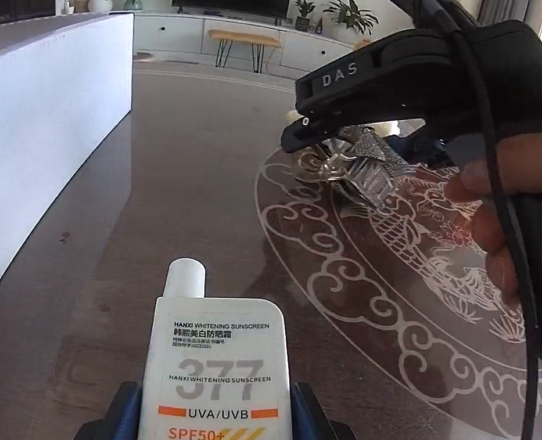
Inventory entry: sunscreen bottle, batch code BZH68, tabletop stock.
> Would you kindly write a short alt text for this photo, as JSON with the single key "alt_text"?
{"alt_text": "A sunscreen bottle between two gripper jaws at a patterned table, with a hand-held device and a shiny silver item nearby."}
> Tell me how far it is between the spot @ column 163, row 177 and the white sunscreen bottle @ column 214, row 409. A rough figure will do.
17 cm.
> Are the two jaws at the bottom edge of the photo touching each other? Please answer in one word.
No
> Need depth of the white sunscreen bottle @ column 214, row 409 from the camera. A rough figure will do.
9 cm.
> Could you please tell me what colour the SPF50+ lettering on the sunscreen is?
Orange
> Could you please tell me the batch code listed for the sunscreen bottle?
The batch code listed for the sunscreen bottle is BZH68.
